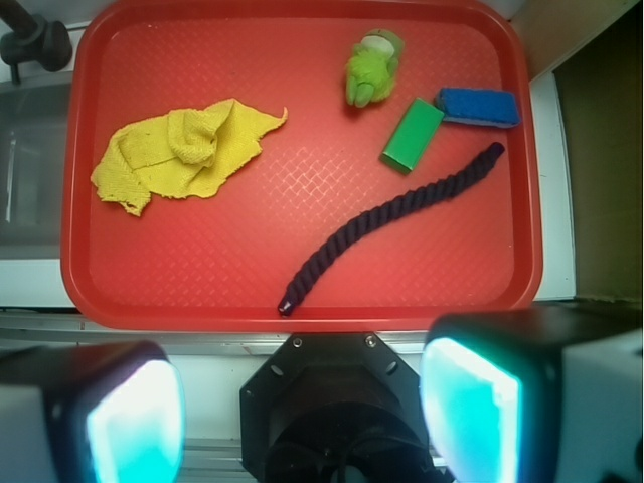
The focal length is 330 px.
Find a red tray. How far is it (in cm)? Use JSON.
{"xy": [221, 257], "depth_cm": 27.9}
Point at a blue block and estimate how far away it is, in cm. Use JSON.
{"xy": [480, 106], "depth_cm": 27.5}
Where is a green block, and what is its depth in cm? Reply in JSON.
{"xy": [413, 136], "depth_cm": 27.5}
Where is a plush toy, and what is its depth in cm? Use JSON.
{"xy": [371, 67], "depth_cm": 26.3}
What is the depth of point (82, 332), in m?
0.275
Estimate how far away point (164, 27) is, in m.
0.290
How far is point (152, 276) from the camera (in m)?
0.276
